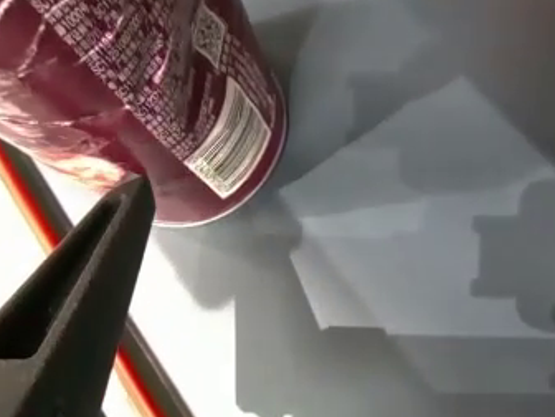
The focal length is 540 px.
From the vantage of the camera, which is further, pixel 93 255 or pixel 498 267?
pixel 498 267

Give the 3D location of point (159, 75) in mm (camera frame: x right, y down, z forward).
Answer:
(-23, -26, 107)

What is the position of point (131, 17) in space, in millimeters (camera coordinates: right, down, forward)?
(-24, -32, 94)

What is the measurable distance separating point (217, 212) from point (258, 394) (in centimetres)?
5.7

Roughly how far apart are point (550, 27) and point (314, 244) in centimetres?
11.1

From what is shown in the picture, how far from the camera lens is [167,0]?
0.333ft

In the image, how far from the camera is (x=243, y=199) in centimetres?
17.4

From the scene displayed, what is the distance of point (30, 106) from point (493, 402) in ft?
0.460

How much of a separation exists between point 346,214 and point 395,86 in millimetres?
49

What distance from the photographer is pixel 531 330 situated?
0.155 metres

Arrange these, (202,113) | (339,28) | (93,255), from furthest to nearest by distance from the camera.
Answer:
1. (339,28)
2. (202,113)
3. (93,255)

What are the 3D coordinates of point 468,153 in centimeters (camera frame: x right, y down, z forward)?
(6.3, -1.8, 17.3)

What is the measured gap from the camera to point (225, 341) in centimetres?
17.3

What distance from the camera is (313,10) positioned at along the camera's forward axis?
0.654ft

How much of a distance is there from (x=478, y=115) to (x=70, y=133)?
5.07 inches

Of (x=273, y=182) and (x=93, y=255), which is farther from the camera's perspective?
(x=273, y=182)

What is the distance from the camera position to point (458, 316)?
0.160m

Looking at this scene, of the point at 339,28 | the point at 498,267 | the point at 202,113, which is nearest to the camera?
the point at 202,113

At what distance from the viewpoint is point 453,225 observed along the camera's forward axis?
0.168m

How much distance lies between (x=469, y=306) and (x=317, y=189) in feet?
0.201

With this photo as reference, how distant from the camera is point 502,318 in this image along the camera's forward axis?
158 mm

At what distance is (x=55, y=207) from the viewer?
19.2 cm

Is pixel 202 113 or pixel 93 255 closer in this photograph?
pixel 93 255
